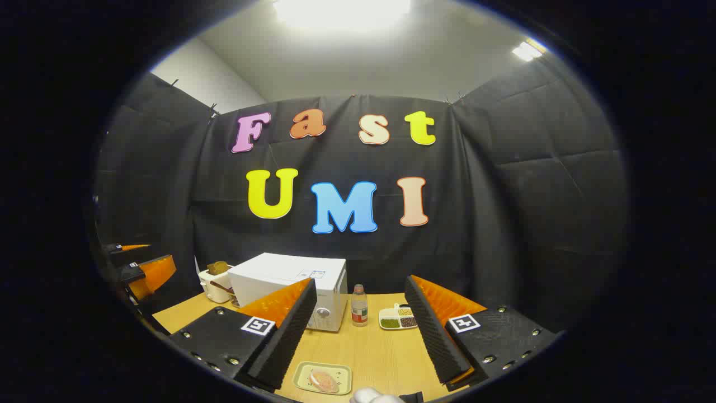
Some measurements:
more distant of point (365, 87) / point (234, 95) ... Point (365, 87)
camera-to-point (370, 153) distance ... 97.8 cm
point (488, 256) vs point (310, 193) nearer ... Point (488, 256)
depth at point (437, 99) ... 108.9 cm
viewer distance to point (372, 303) ... 69.2 cm
point (310, 193) distance from point (365, 87) ... 198.8 cm
